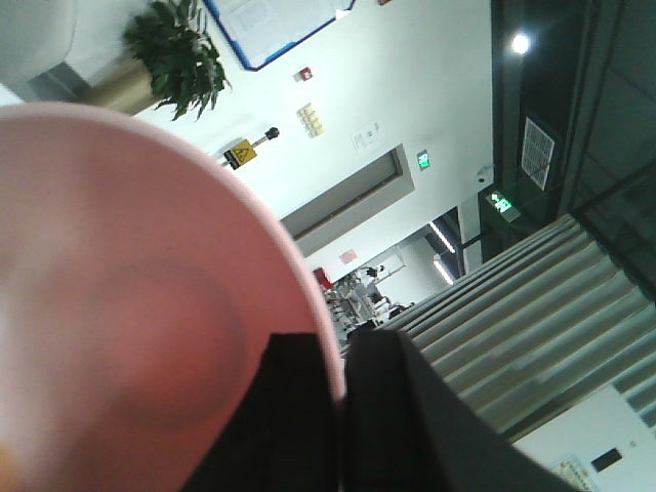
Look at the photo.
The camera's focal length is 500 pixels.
Range to the spot at pixel (x=76, y=272) in inches? -> ~5.8 inches
How far apart are the spot at pixel (x=386, y=421) and the spot at pixel (x=76, y=272) in real space, point to point in inches? -> ~4.2 inches
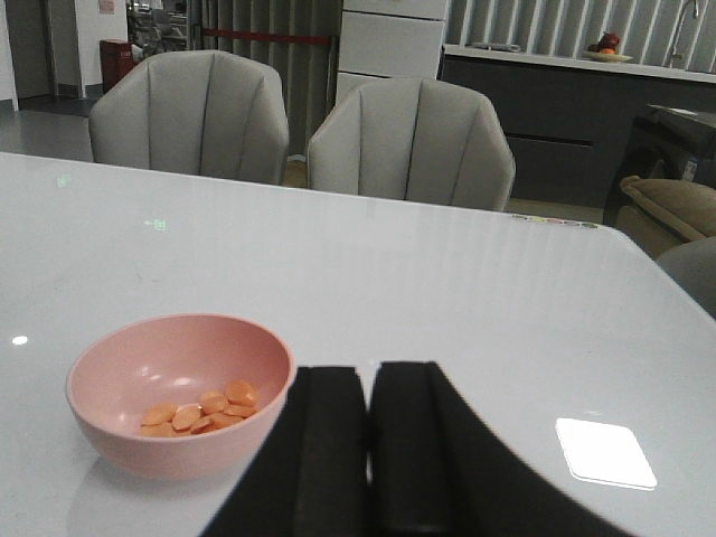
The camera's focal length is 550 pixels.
Range to the spot at pixel (x=348, y=453) in inches? -> ~3.5 inches
How far apart are the spot at pixel (x=49, y=366) and the spot at pixel (x=243, y=346) in real space, point to point in inches? -> ~6.0 inches
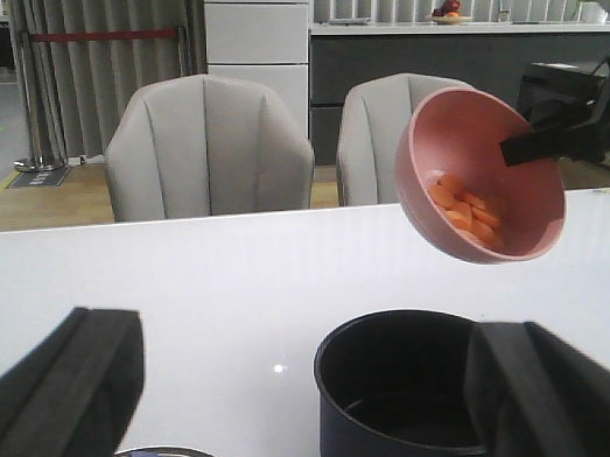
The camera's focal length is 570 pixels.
Range to the spot at pixel (x=506, y=139) in inches? -> ~16.4 inches
How far apart are the spot at pixel (x=569, y=443) and the spot at pixel (x=311, y=234) in real space, point to point in inches? -> ~31.6 inches
